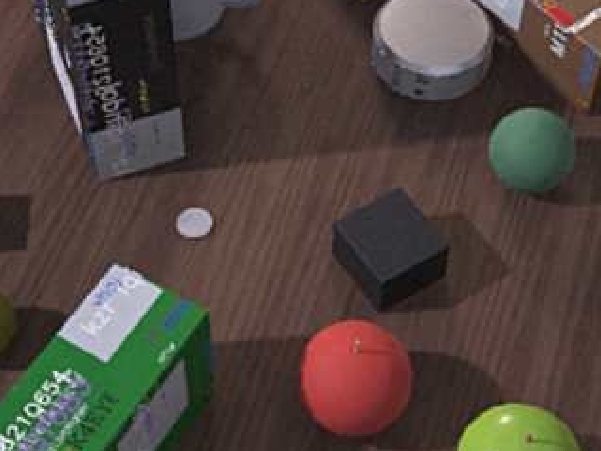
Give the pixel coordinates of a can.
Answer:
(431,44)

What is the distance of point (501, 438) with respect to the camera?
0.73 meters

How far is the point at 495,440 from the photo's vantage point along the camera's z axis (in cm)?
73.5

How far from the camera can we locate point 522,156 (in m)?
0.87

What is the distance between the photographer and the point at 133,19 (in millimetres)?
800

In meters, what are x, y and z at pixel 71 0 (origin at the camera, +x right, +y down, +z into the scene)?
(-0.132, -0.129, 0.769)

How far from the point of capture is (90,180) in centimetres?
91.0

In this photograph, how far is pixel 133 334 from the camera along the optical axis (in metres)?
0.73

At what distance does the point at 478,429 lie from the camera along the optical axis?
29.39 inches

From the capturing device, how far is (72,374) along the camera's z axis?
0.72 meters
